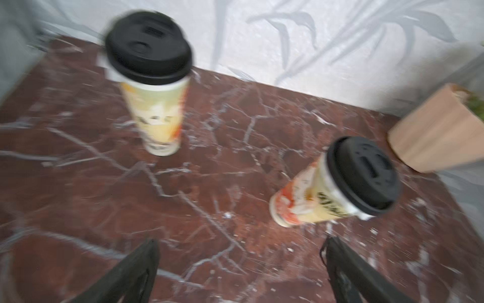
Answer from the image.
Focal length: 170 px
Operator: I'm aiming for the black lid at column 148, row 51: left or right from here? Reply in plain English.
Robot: Confirmed: left.
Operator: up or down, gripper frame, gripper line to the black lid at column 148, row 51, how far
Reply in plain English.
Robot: Estimate: 9.5cm up.
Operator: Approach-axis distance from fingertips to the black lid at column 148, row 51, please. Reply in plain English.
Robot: Around 13.0cm to go.
